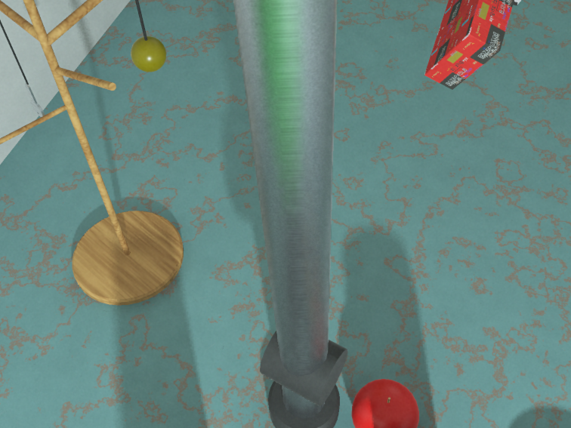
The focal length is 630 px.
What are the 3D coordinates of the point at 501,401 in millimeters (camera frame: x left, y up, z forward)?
(-259, -226, 760)

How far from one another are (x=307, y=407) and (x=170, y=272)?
0.284 m

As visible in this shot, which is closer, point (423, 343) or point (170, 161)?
point (423, 343)

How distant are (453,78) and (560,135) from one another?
401 mm

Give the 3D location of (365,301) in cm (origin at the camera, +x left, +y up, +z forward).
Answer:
(-10.8, -11.8, 84.8)

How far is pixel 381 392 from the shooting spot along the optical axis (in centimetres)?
69.9

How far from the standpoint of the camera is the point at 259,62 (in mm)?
304

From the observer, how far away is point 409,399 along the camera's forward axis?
2.298 ft

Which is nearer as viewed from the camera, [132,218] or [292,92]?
[292,92]

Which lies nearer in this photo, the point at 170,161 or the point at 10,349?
the point at 10,349

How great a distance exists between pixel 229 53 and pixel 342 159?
1.103 ft

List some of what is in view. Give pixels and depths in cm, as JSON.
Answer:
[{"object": "ball", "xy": [148, 53], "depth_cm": 69.9}]

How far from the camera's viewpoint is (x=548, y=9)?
1.237 meters

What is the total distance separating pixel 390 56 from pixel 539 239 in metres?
0.447

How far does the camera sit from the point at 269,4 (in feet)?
0.898

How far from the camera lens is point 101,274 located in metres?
0.867

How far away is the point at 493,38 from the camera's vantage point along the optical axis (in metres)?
0.658

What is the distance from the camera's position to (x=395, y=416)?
0.684 meters
